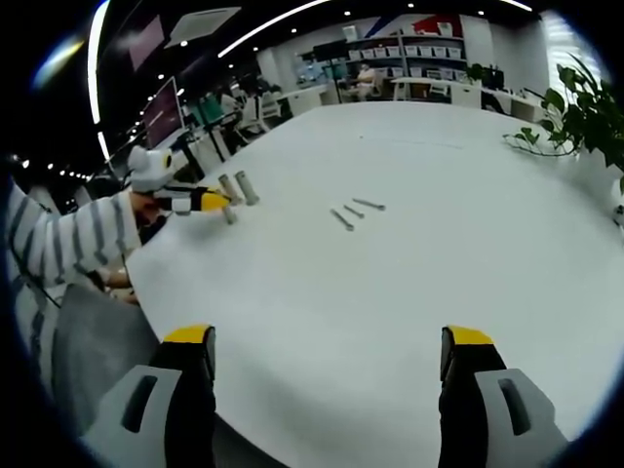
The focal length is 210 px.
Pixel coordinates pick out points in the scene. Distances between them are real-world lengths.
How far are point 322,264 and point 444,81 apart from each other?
3157 millimetres

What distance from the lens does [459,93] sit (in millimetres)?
1657

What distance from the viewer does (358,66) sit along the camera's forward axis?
366.5 centimetres

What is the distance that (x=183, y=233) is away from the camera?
36.6cm

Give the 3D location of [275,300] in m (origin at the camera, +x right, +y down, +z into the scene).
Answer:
(-0.048, 0.065, 0.206)

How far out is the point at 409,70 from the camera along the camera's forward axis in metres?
3.27

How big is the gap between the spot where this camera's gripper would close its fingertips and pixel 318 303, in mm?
68

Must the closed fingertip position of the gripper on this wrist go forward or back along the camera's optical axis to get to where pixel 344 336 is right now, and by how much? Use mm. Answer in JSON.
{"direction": "forward", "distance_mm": 37}

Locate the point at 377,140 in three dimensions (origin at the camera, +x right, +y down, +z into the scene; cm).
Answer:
(13.4, -23.4, 44.4)

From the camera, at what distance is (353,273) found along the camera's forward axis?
0.21m

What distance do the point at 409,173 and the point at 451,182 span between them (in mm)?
74

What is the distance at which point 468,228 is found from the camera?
205 millimetres

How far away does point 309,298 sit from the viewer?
199 millimetres

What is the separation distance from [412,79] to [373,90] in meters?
1.56

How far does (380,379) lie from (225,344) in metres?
0.15

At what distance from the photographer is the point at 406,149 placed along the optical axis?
1.248 feet

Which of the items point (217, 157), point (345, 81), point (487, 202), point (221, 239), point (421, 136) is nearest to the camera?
point (487, 202)

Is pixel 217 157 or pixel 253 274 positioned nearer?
pixel 253 274

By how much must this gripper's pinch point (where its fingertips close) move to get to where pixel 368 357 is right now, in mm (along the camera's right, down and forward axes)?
(33, 35, 19)

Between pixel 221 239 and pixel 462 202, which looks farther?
pixel 221 239

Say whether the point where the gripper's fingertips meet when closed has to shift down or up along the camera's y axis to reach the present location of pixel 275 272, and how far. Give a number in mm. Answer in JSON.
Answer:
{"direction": "up", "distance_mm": 22}

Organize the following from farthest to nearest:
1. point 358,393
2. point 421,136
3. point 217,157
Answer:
point 217,157 > point 421,136 > point 358,393

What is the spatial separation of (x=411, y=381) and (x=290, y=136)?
71.2cm

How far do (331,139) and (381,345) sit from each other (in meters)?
0.51

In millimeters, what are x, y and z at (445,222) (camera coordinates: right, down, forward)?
(151, -19, 222)

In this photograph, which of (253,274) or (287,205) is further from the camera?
(287,205)

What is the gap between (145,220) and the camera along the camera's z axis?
25.8 cm
